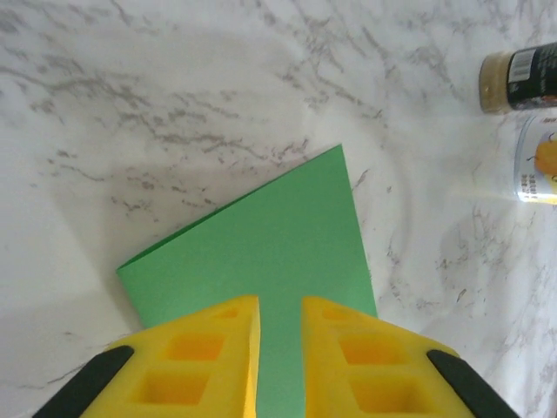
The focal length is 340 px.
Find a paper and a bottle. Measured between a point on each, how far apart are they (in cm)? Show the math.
Paper: pixel (283, 244), depth ≈ 13.0 cm
Bottle: pixel (519, 80), depth ≈ 19.9 cm
Gap in the image plane ≈ 16.6 cm
Depth gap = 19.9 - 13.0 = 6.9 cm
Total distance = sqrt(gap in the image plane^2 + depth gap^2) = sqrt(16.6^2 + 6.9^2) = 18.0 cm
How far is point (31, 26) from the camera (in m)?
0.075
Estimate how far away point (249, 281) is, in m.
0.122
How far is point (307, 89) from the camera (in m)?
0.128
